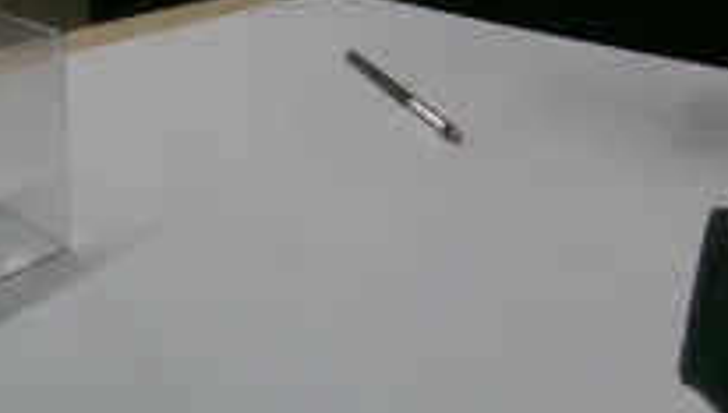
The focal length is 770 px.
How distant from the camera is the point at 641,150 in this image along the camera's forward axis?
1.521ft

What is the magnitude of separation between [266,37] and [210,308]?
35.2cm

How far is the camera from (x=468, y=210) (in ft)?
1.204

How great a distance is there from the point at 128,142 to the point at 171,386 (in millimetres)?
183

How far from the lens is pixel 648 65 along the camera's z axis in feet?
2.023

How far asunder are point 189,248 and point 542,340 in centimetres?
13.6

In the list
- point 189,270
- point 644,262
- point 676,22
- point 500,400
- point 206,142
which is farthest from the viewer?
point 676,22

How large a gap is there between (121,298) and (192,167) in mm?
113

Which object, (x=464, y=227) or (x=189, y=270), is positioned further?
(x=464, y=227)

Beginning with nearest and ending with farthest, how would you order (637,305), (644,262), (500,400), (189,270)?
1. (500,400)
2. (189,270)
3. (637,305)
4. (644,262)

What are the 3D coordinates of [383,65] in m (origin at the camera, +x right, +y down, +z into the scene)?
(0.011, -0.100, 0.548)

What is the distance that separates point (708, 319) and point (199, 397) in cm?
17.1

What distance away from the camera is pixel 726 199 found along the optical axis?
1.365ft

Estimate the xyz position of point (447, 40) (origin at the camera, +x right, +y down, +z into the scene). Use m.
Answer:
(0.062, -0.131, 0.618)

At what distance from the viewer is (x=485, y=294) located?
30.7 cm

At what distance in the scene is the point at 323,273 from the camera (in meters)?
0.302

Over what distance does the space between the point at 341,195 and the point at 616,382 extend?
5.72 inches

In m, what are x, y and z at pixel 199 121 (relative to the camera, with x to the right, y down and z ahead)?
(-0.092, -0.047, 0.418)

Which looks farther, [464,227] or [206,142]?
[206,142]

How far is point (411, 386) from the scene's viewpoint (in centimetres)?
25.3

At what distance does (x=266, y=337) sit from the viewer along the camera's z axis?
0.261 m

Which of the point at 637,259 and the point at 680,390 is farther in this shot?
the point at 637,259

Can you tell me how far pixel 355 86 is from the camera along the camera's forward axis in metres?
0.500
